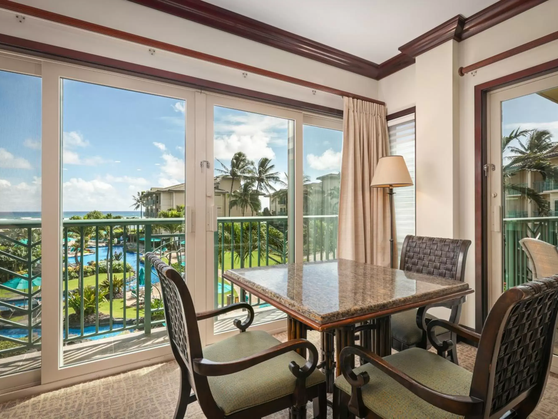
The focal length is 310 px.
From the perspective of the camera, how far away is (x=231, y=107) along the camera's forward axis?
2.72 meters

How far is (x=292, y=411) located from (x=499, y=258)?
2301mm

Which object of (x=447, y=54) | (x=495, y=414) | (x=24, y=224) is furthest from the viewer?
(x=447, y=54)

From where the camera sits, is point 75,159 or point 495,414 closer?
point 495,414

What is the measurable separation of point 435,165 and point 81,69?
9.69ft

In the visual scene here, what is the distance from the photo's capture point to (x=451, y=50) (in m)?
2.78

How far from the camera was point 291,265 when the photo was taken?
1987 millimetres

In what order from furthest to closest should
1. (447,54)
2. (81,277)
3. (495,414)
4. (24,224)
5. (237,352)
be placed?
1. (447,54)
2. (81,277)
3. (24,224)
4. (237,352)
5. (495,414)

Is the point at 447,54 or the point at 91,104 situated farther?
the point at 447,54

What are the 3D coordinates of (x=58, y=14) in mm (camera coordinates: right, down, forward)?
(-1344, -1182, 1886)

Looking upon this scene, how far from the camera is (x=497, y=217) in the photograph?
103 inches

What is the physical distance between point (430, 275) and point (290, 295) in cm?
110

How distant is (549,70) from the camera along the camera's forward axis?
2.29 m

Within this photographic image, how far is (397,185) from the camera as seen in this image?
293cm

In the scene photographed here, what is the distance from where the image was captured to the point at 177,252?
2.56 metres

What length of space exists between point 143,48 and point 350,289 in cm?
221

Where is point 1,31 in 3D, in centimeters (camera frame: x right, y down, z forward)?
(-167, -107, 187)

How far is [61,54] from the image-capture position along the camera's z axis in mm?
2008

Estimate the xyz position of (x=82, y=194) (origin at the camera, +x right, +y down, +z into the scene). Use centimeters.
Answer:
(-140, -10, 221)

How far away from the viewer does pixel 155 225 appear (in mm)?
2520

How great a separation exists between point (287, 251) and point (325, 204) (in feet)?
2.25

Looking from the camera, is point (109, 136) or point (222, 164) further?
point (222, 164)

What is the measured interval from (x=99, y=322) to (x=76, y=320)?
166mm
